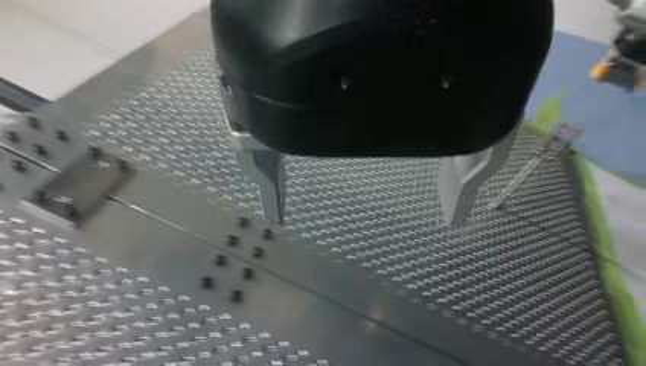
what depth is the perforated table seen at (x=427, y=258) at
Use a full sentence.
Along the camera's viewing axis, the perforated table seen at (x=427, y=258) is 23.1in out.
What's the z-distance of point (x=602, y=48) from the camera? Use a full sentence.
Measured from the camera, point (x=602, y=48) is 53.3in away.
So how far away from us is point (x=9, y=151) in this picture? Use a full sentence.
By my estimate, point (x=9, y=151) is 17.7in from the camera.
